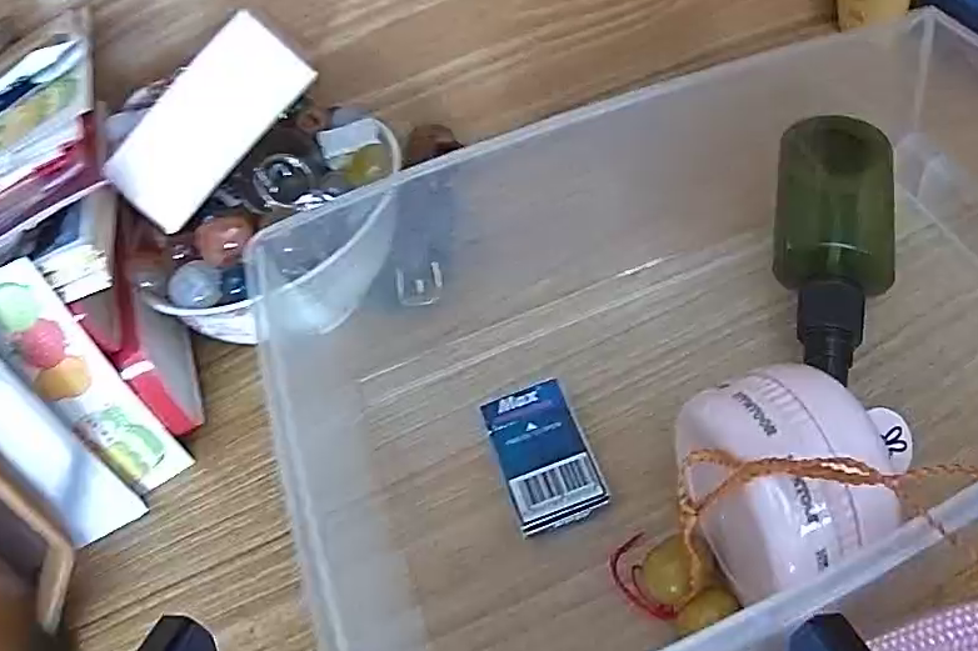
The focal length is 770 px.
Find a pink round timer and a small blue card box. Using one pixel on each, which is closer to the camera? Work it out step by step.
Pink round timer: pixel (763, 525), depth ≈ 15.3 cm
Small blue card box: pixel (543, 459), depth ≈ 23.0 cm
Comparison: 15.3 < 23.0
Closer: pink round timer
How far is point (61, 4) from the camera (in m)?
0.225
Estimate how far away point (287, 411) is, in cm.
17.9
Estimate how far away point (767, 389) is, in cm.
17.0
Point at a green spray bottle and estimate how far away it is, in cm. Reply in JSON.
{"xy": [833, 209], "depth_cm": 22.0}
